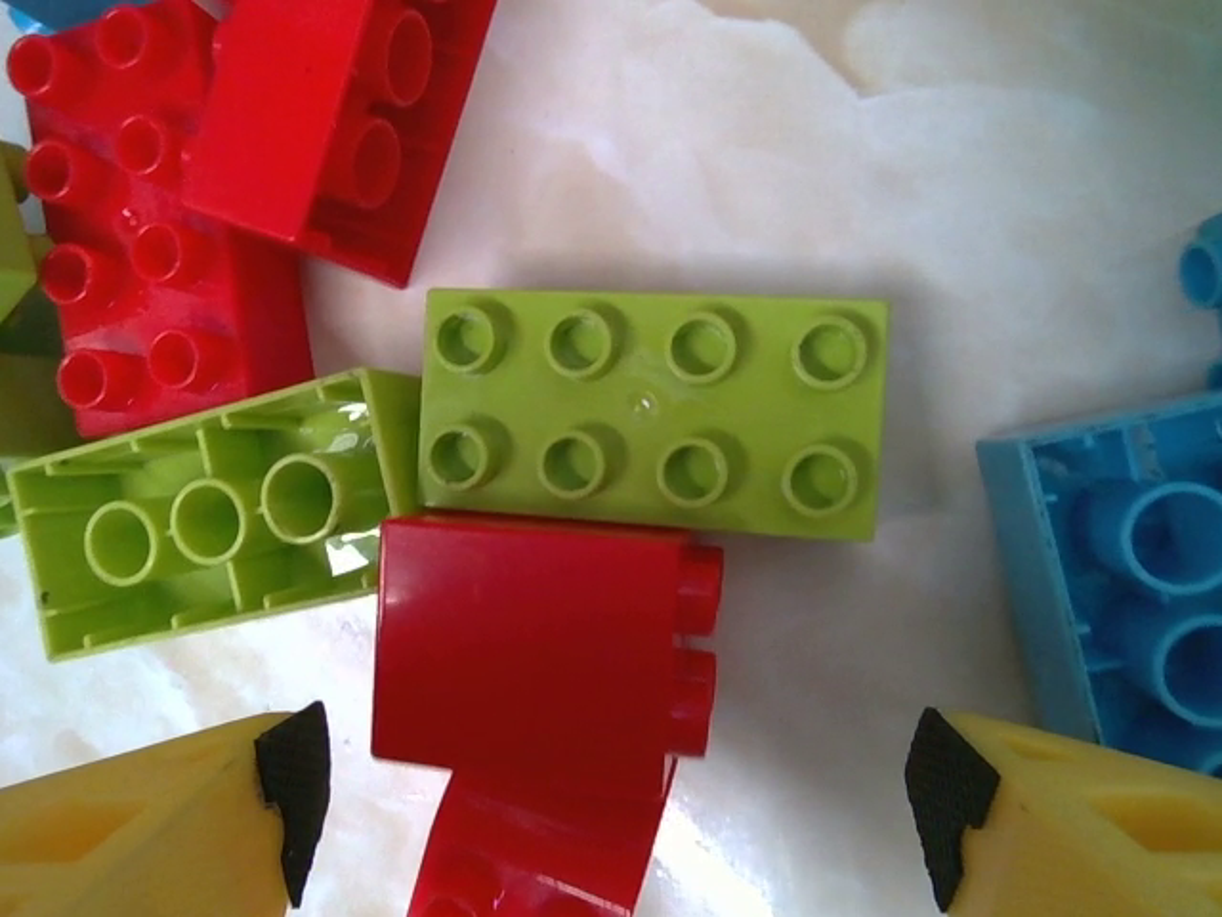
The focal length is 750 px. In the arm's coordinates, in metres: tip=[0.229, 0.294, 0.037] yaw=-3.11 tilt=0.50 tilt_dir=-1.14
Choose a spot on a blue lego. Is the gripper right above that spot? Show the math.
Blue lego: at (1104, 501)
Where the gripper would land: (616, 750)
Offset right in the image ≈ 0.060 m
Offset up in the image ≈ 0.031 m
Image right, in the arm's axes = (cos(yaw), sin(yaw)) = (cos(-3.11), sin(-3.11)) = (-1.000, -0.032)
Image up, in the arm's axes = (-sin(yaw), cos(yaw)) = (0.032, -1.000)
Move = offset right × image right + offset up × image up = 0.060 × (-1.000, -0.032) + 0.031 × (0.032, -1.000) = (-0.059, -0.033) m
Target = tip + move = (0.229, 0.294) + (-0.059, -0.033) = (0.170, 0.261) m
Distance to move = √((-0.059)² + (-0.033)²) = 0.068 m
Lined up (within 0.02 m)? 0.068 ≥ 0.02, so no
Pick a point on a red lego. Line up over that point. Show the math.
Red lego: at (319, 153)
Where the gripper would land: (616, 750)
Offset right in the image ≈ -0.039 m
Offset up in the image ≈ 0.076 m
Image right, in the arm's axes = (cos(yaw), sin(yaw)) = (cos(-3.11), sin(-3.11)) = (-1.000, -0.032)
Image up, in the arm's axes = (-sin(yaw), cos(yaw)) = (0.032, -1.000)
Move = offset right × image right + offset up × image up = -0.039 × (-1.000, -0.032) + 0.076 × (0.032, -1.000) = (0.041, -0.075) m
Target = tip + move = (0.229, 0.294) + (0.041, -0.075) = (0.270, 0.219) m
Distance to move = √(0.041² + (-0.075)²) = 0.085 m
Lined up before the move (within 0.02 m)? 0.085 ≥ 0.02, so no
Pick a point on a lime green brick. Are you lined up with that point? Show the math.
Lime green brick: at (690, 411)
Where the gripper would land: (616, 750)
Offset right in the image ≈ 0.008 m
Offset up in the image ≈ 0.043 m
Image right, in the arm's axes = (cos(yaw), sin(yaw)) = (cos(-3.11), sin(-3.11)) = (-1.000, -0.032)
Image up, in the arm's axes = (-sin(yaw), cos(yaw)) = (0.032, -1.000)
Move = offset right × image right + offset up × image up = 0.008 × (-1.000, -0.032) + 0.043 × (0.032, -1.000) = (-0.007, -0.043) m
Target = tip + move = (0.229, 0.294) + (-0.007, -0.043) = (0.222, 0.251) m
Distance to move = √((-0.007)² + (-0.043)²) = 0.044 m
Lined up (within 0.02 m)? 0.044 ≥ 0.02, so no
